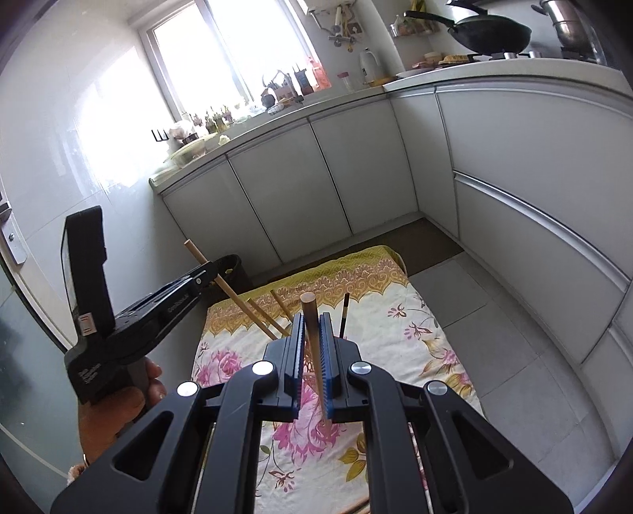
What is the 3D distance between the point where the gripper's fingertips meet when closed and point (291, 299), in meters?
0.544

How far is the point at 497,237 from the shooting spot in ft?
2.074

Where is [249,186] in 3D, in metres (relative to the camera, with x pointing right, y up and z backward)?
(-0.289, 0.347, -1.072)

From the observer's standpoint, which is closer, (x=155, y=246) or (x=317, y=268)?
(x=317, y=268)

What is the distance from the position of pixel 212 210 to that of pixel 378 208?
2.745 ft

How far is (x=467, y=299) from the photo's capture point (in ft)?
2.566

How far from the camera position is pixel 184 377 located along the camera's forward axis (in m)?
0.750

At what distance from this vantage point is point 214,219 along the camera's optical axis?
3.707 feet

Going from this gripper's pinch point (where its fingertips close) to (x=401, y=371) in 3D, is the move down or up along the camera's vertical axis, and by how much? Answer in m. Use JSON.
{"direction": "down", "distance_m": 0.163}

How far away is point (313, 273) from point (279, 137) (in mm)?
656

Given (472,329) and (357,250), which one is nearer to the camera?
(472,329)

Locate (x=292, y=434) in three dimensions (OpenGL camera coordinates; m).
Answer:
(-0.036, -0.315, -0.362)

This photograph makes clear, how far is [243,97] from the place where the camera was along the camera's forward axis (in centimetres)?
134.7

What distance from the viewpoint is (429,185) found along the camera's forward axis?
99.6 cm

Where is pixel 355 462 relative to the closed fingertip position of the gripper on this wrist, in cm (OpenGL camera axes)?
(6.7, -28.1, -15.4)

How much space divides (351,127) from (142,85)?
1391mm

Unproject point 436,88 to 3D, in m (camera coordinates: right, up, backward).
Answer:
(0.408, 0.568, -0.571)

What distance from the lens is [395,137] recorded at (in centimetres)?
101.6

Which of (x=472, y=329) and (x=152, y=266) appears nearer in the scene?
(x=472, y=329)

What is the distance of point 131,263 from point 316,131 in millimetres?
938

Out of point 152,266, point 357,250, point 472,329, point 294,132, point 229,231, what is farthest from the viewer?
point 357,250

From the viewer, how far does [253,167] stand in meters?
1.029

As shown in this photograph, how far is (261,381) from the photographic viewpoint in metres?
0.069

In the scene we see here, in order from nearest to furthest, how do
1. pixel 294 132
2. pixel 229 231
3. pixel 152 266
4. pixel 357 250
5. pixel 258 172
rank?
pixel 152 266 < pixel 294 132 < pixel 258 172 < pixel 229 231 < pixel 357 250

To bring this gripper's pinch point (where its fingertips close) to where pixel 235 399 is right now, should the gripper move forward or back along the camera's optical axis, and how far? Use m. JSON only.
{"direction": "back", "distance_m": 0.070}

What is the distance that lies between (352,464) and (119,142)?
1364 mm

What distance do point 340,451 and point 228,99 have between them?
1.872 meters
